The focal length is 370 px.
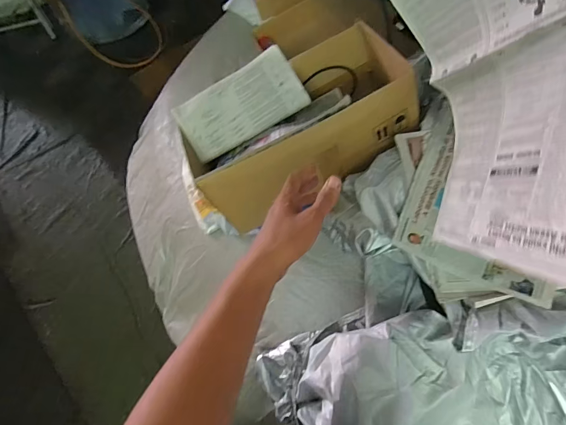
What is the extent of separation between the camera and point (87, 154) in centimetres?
194.1

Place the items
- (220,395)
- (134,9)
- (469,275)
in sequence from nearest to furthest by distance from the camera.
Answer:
(220,395) < (469,275) < (134,9)

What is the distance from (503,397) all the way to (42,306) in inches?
63.81

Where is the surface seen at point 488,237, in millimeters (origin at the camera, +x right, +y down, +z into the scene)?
(253, 31, 456)

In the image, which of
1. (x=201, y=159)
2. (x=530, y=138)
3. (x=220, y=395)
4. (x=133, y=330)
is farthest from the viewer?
(x=133, y=330)

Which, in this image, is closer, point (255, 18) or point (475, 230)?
point (475, 230)

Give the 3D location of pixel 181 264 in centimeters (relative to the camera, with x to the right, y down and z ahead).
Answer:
(-27.9, 14.3, 101.6)

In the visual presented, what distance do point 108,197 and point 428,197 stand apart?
1.61 metres

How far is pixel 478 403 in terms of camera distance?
0.69 m

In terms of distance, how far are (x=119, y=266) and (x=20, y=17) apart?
1.69 meters

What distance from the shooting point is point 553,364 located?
0.63m

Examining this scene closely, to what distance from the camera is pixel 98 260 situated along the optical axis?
1.66 meters

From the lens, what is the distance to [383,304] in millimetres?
780

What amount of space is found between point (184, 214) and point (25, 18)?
2.08 metres

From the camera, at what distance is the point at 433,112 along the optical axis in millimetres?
744

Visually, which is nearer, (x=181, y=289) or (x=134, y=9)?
(x=181, y=289)

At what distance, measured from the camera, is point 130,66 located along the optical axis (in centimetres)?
233.9

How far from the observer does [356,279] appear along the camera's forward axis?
2.702 ft

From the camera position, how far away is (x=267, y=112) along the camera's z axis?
804 mm

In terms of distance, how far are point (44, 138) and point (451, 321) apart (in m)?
2.15

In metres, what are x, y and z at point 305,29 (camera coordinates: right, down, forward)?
(0.066, -0.544, 1.104)

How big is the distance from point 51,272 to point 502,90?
175.0 centimetres

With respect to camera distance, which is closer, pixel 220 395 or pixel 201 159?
pixel 220 395
